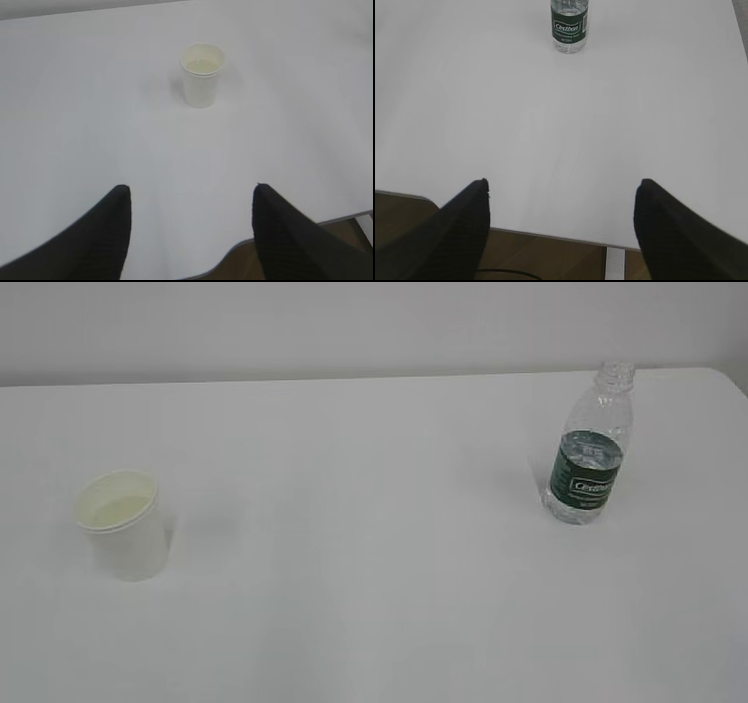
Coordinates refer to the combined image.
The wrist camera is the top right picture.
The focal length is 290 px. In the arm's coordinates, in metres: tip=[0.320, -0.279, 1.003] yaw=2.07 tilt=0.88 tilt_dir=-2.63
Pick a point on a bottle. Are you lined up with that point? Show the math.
Bottle: pixel (568, 26)
Spot straight below the gripper: (561, 240)
Gap right in the picture ≈ 0.017 m
Gap up in the picture ≈ 0.301 m
Picture right, in the arm's axes = (cos(yaw), sin(yaw)) = (cos(2.07), sin(2.07)) = (-0.479, 0.878)
Picture up, in the arm's axes = (-sin(yaw), cos(yaw)) = (-0.878, -0.479)
Move = gap right × picture right + gap up × picture up = 0.017 × (-0.479, 0.878) + 0.301 × (-0.878, -0.479) = (-0.272, -0.129) m
Goal = tip + move = (0.320, -0.279) + (-0.272, -0.129) = (0.048, -0.408) m
Length of the move = √((-0.272)² + (-0.129)²) = 0.301 m
Lined up (within 0.02 m)? 0.301 ≥ 0.02, so no
